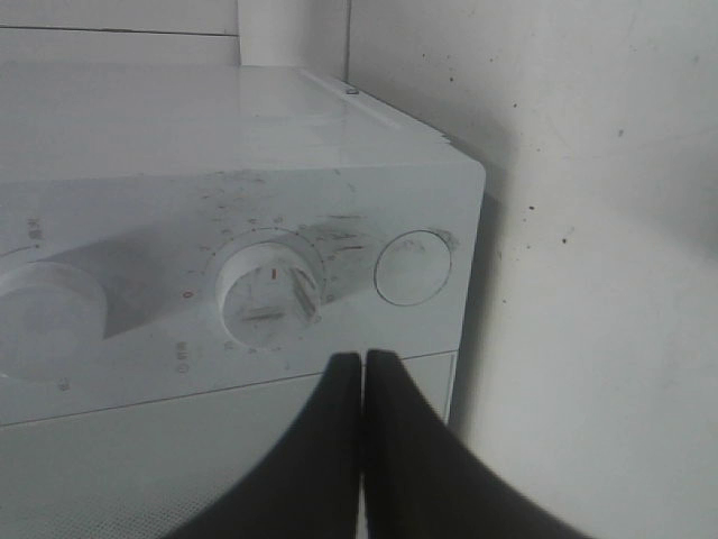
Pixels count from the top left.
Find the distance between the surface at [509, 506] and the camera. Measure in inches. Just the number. 2.6
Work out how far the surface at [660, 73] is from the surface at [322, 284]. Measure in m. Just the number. 0.135
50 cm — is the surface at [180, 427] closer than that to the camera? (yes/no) Yes
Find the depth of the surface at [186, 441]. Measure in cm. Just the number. 23.4
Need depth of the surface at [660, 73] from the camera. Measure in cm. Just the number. 16.6
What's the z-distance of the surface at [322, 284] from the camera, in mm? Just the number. 224
